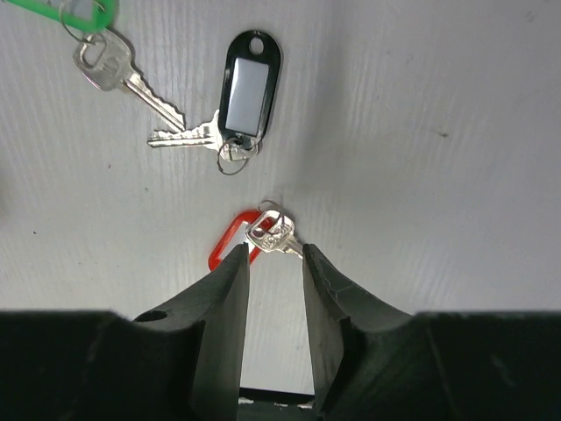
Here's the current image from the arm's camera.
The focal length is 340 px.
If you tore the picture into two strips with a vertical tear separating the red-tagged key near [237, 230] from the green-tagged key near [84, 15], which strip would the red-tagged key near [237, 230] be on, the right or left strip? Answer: right
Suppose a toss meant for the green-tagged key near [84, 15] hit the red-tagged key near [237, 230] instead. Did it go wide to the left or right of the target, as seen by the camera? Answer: right
